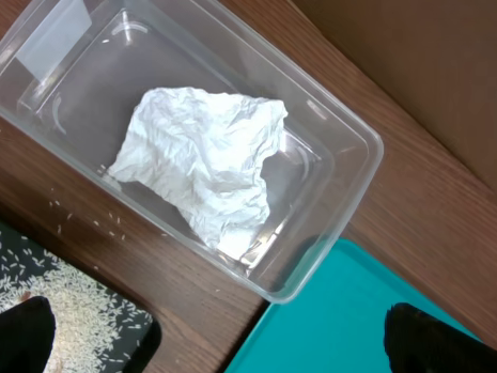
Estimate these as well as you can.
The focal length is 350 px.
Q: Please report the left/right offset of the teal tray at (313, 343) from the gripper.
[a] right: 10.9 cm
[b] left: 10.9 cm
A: a
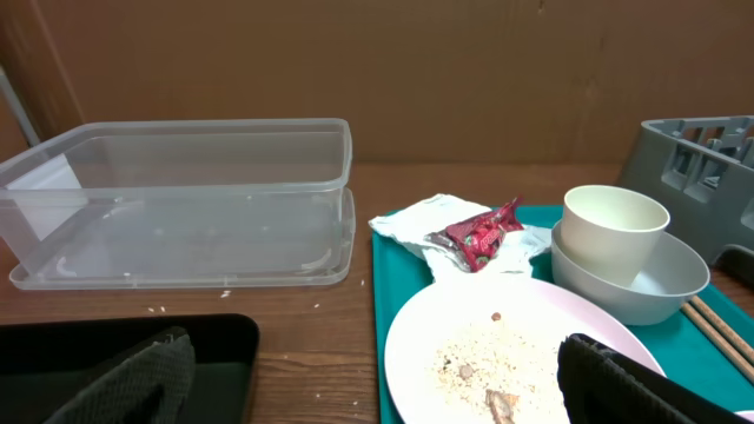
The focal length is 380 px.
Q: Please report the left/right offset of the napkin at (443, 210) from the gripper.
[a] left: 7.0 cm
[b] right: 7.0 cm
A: b
